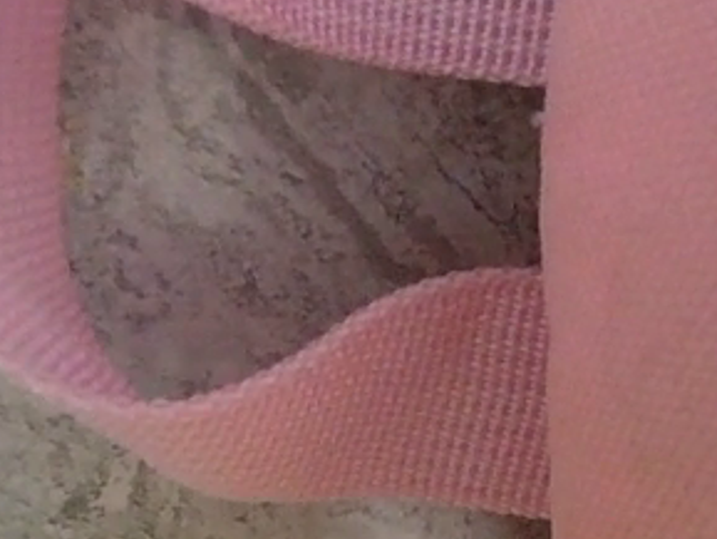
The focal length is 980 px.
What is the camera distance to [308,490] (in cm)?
8.7

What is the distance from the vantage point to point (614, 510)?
2.86 inches

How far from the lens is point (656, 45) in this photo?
6.6 centimetres

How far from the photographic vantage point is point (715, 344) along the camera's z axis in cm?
6.3

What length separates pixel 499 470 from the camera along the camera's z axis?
91 millimetres

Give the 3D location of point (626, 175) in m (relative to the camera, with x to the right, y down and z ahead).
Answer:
(0.019, -0.007, 0.069)

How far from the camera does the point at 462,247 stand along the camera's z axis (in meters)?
0.096

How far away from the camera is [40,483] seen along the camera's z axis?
8.4cm

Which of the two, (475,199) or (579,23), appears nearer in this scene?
(579,23)

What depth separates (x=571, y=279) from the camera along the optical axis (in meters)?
0.076

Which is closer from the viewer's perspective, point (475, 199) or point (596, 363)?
point (596, 363)

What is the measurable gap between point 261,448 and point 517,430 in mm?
24

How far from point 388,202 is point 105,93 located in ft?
0.090

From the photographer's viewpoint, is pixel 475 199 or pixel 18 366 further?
pixel 475 199

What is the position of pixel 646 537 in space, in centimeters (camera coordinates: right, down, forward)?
(2.1, 1.9, 7.0)

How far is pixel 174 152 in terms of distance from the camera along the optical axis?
0.083 metres

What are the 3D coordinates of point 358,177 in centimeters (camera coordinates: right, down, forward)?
(0.0, -0.8, 9.0)

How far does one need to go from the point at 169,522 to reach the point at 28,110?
40 mm

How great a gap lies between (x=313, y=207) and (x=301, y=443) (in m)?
0.021

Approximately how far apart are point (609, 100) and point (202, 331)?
40mm
